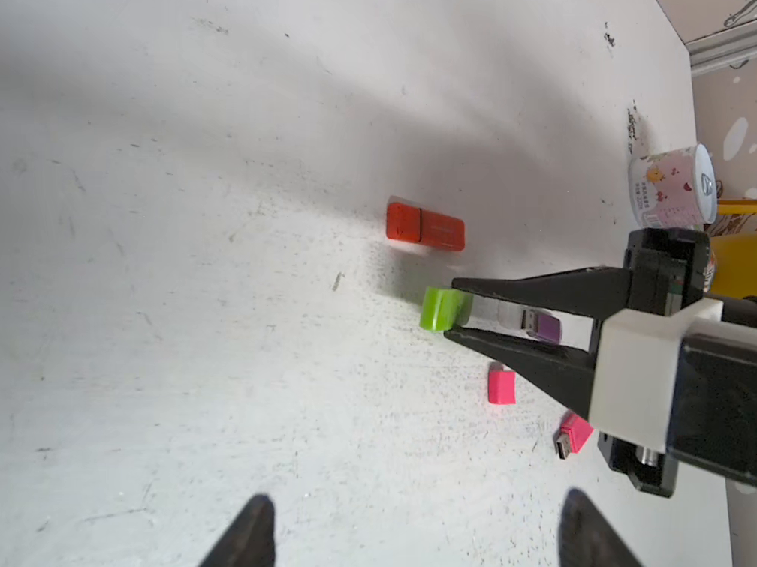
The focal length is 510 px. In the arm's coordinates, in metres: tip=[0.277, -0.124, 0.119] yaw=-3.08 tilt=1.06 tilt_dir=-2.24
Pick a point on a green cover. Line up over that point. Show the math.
Green cover: pixel (435, 308)
Where the gripper would land: (166, 451)
Gap right in the picture ≈ 0.107 m
Gap up in the picture ≈ 0.047 m
Picture right, in the arm's axes = (cos(yaw), sin(yaw)) = (cos(-3.08), sin(-3.08)) = (-0.998, -0.062)
Picture up, in the arm's axes = (-sin(yaw), cos(yaw)) = (0.062, -0.998)
Move = gap right * picture right + gap up * picture up = 0.107 * (-0.998, -0.062) + 0.047 * (0.062, -0.998) = (-0.104, -0.054) m
Goal = tip + move = (0.277, -0.124) + (-0.104, -0.054) = (0.173, -0.178) m
Distance to move = sqrt((-0.104)^2 + (-0.054)^2) = 0.117 m
Lined up before moving (within 0.02 m)? 0.117 >= 0.02, so no
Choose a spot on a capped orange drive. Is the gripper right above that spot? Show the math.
Capped orange drive: pixel (426, 237)
Where the gripper would land: (166, 451)
Gap right in the picture ≈ 0.115 m
Gap up in the picture ≈ 0.083 m
Picture right, in the arm's axes = (cos(yaw), sin(yaw)) = (cos(-3.08), sin(-3.08)) = (-0.998, -0.062)
Picture up, in the arm's axes = (-sin(yaw), cos(yaw)) = (0.062, -0.998)
Move = gap right * picture right + gap up * picture up = 0.115 * (-0.998, -0.062) + 0.083 * (0.062, -0.998) = (-0.110, -0.090) m
Goal = tip + move = (0.277, -0.124) + (-0.110, -0.090) = (0.167, -0.214) m
Distance to move = sqrt((-0.110)^2 + (-0.090)^2) = 0.142 m
Lined up (within 0.02 m)? 0.142 >= 0.02, so no
